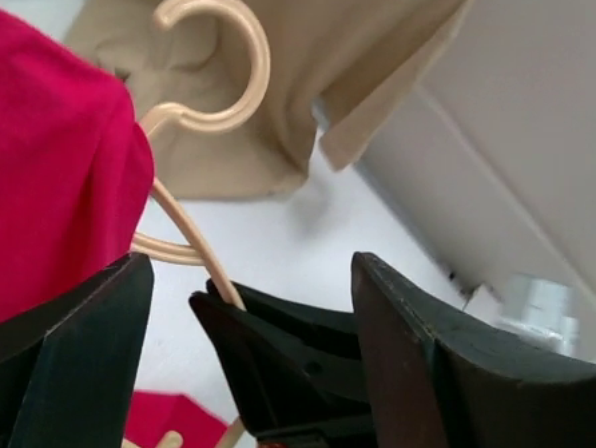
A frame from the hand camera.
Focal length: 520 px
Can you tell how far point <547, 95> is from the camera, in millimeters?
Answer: 694 millimeters
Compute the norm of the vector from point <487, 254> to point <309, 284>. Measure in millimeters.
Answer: 330 millimeters
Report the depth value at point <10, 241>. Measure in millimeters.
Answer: 194 millimeters
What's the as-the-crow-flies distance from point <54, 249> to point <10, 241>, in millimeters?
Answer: 16 millimeters
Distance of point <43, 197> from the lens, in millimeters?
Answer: 196 millimeters
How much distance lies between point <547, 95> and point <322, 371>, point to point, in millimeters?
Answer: 601 millimeters
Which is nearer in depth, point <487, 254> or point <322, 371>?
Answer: point <322, 371>
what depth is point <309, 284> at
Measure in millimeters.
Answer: 675 millimeters
